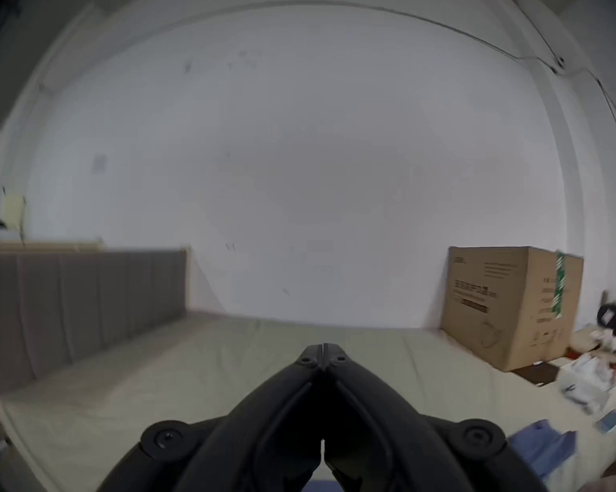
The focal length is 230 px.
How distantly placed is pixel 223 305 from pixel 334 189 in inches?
35.64

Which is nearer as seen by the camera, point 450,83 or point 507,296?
point 507,296

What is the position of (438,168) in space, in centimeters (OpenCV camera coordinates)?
(79.0, -48.0, 117.6)

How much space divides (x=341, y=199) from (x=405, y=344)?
80.8cm

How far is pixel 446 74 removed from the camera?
117.8 centimetres

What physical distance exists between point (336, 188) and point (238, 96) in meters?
0.919

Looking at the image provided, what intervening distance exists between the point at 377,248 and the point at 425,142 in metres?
0.741

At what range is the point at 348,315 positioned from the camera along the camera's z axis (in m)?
1.184

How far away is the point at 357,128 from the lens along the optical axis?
120.6 cm

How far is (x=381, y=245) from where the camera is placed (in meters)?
1.185

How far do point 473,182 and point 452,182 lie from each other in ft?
0.577

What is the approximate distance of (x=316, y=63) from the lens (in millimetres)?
1233

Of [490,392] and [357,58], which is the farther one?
[357,58]

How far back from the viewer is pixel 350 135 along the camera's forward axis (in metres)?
1.207

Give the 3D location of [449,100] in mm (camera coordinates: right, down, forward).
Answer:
(978, -1045, 1176)

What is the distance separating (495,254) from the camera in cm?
75.6

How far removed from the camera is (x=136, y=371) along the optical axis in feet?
1.575

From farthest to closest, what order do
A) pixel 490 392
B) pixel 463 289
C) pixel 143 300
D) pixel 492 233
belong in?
pixel 492 233
pixel 463 289
pixel 143 300
pixel 490 392

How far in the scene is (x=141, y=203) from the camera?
125.5cm

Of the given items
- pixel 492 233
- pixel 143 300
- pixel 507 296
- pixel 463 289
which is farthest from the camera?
pixel 492 233

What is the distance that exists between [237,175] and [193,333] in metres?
0.870

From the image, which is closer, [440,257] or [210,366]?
[210,366]

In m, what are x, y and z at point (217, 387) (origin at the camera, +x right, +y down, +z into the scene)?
(-0.256, 0.387, 0.512)
